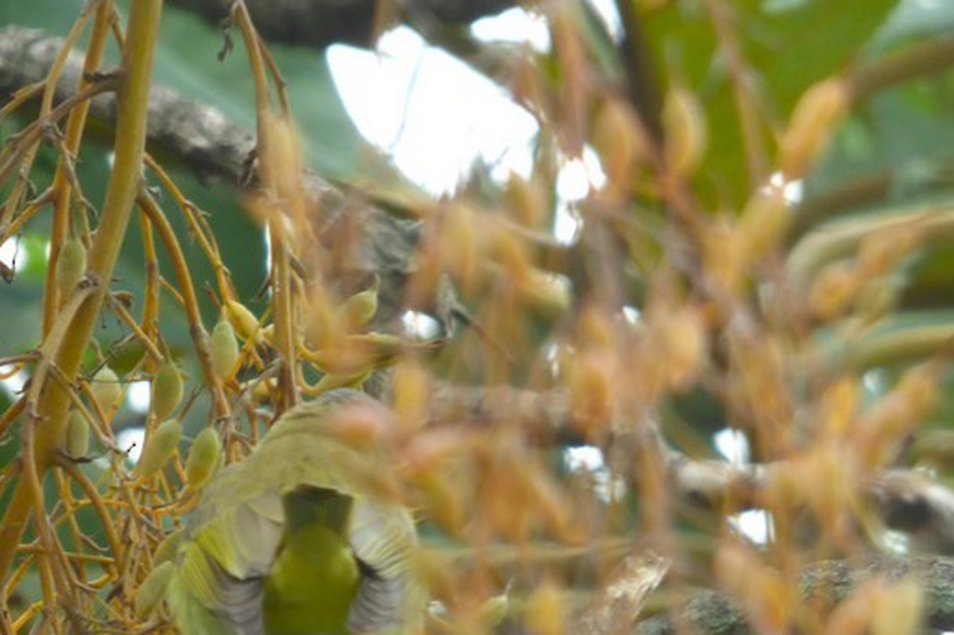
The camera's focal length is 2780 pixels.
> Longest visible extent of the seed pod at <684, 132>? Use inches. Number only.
0.5
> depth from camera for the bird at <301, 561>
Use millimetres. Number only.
561
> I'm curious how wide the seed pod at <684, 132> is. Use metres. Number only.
0.007
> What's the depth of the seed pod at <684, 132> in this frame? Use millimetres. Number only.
413
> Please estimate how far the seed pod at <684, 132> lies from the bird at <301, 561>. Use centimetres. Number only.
17.3
